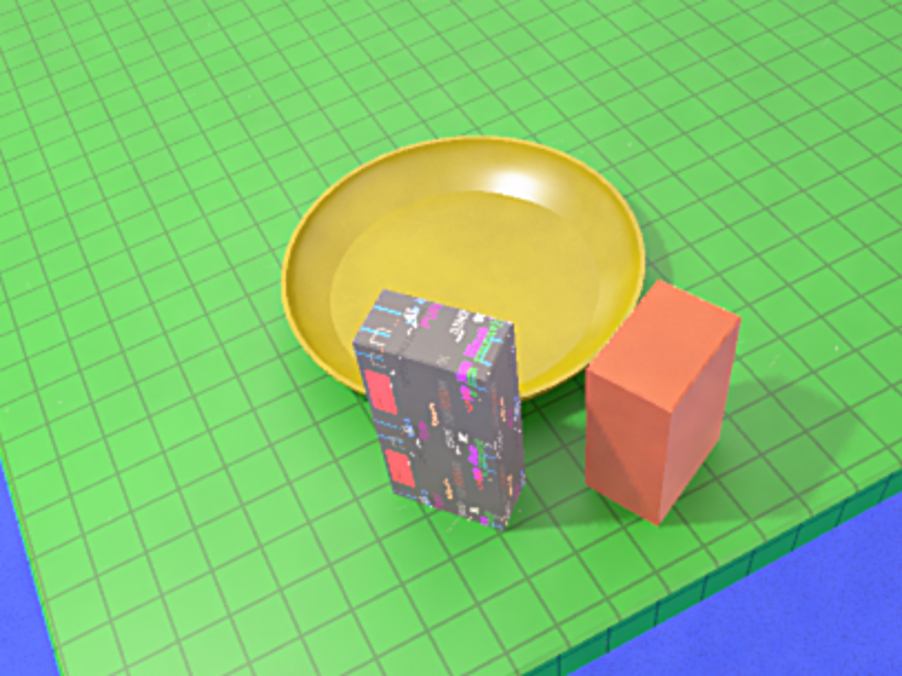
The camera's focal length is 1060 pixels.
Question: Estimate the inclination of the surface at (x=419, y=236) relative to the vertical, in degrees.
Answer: 90

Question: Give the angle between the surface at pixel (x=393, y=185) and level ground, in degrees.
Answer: 42

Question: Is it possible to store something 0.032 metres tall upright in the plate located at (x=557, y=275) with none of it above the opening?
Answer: No

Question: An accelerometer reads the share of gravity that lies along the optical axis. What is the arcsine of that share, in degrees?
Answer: 52

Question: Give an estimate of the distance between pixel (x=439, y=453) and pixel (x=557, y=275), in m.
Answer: 0.139

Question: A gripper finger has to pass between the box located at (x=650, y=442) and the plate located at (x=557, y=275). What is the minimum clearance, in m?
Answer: 0.021

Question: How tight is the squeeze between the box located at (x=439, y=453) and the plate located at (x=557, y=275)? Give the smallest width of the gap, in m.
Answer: 0.005

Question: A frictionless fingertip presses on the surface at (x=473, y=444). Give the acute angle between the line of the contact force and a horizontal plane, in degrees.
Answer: 0

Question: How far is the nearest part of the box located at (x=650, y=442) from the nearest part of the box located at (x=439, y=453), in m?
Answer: 0.024

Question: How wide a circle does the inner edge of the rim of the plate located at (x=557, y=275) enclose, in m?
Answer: 0.163

